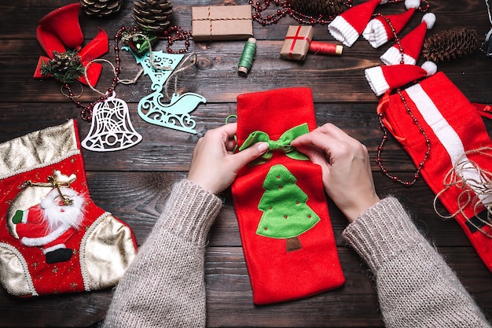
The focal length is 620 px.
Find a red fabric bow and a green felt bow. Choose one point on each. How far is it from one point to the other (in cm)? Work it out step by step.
Red fabric bow: pixel (71, 38), depth ~ 107.4 cm
Green felt bow: pixel (277, 144), depth ~ 99.3 cm
Difference in the image plane ~ 39.7 cm
Depth difference = 107.4 - 99.3 = 8.1 cm
Straight-line distance = sqrt(difference in the image plane**2 + depth difference**2) = sqrt(39.7**2 + 8.1**2) = 40.5 cm
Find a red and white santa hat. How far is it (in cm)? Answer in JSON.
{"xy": [397, 75], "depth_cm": 104.8}
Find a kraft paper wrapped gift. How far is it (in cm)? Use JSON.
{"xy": [222, 23], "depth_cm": 107.5}
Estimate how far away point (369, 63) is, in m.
1.083
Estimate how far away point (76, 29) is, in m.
1.071
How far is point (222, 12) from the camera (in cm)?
107.9
